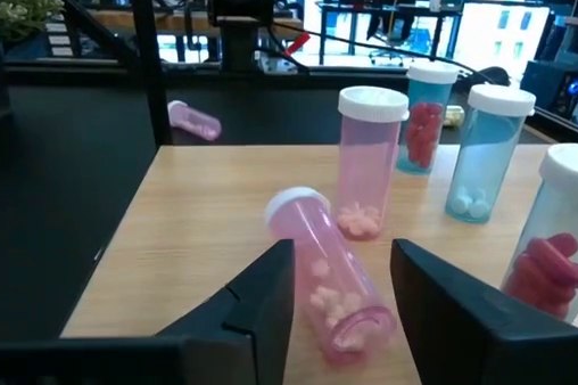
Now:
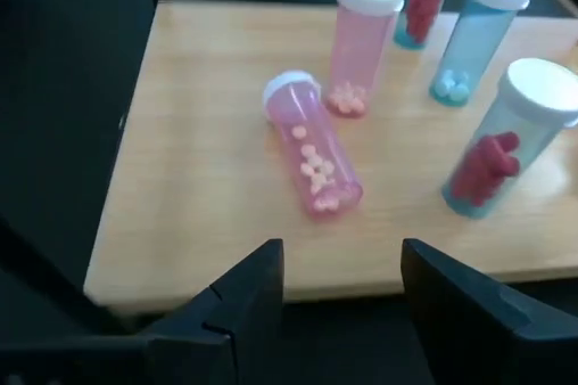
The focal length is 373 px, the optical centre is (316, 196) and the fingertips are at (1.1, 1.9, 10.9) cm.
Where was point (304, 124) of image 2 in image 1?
[314, 243]
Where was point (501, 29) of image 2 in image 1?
[509, 146]
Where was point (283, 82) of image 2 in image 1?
[288, 197]
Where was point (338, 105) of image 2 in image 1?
[348, 227]
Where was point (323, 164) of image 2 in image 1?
[340, 289]
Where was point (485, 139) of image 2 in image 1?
[535, 243]
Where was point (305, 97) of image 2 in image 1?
[313, 213]
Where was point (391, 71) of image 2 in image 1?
[400, 194]
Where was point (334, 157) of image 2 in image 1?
[351, 280]
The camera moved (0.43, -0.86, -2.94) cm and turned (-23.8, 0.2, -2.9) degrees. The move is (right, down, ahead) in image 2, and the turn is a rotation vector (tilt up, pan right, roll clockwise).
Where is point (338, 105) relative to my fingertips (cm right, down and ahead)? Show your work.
Same point in image 1: (348, 227)
Lens distortion: small
Without the rotation = (348, 227) rotated by (23.8, -0.2, 2.9) degrees = (351, 69)
Shift in y = 69 − 105 = -36 px
Pixels from centre = 69 − 196 = -127 px
Depth = (focal length × move down − pixels from centre × move ahead) / shift = (373 × (-0.86) − (-127) × (-2.94)) / (-36) = (-320.78 − 373.38) / (-36) = -694.16 / (-36) = 19.3 cm
Right of the camera = (x − centre x) × depth / focal length = (338 − 316) × 19.3 / 373 = 1.1 cm
Down from the camera = (y − centre y) × depth / focal length = (105 − 196) × 19.3 / 373 = -4.7 cm
From the fingertips = (right, down, depth) − fingertips = (1.1, -4.7, 19.3) − (1.1, 1.9, 10.9) = (0.0, -6.6, 8.4) cm
Between the fingers? no
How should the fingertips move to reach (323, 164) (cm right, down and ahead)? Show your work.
Same point in image 1: (340, 289)
Lens distortion: small
Without the rotation = (340, 289) rotated by (23.8, -0.2, 2.9) degrees = (338, 133)
Shift in y = 133 − 164 = -31 px
Pixels from centre = 133 − 196 = -63 px
Depth = (focal length × move down − pixels from centre × move ahead) / shift = (373 × (-0.86) − (-63) × (-2.94)) / (-31) = (-320.78 − 185.22) / (-31) = -506 / (-31) = 16.3 cm
Right of the camera = (x − centre x) × depth / focal length = (323 − 316) × 16.3 / 373 = 0.3 cm
Down from the camera = (y − centre y) × depth / focal length = (164 − 196) × 16.3 / 373 = -1.4 cm
From the fingertips = (right, down, depth) − fingertips = (0.3, -1.4, 16.3) − (1.1, 1.9, 10.9) = (-0.8, -3.3, 5.4) cm
Between the fingers? no
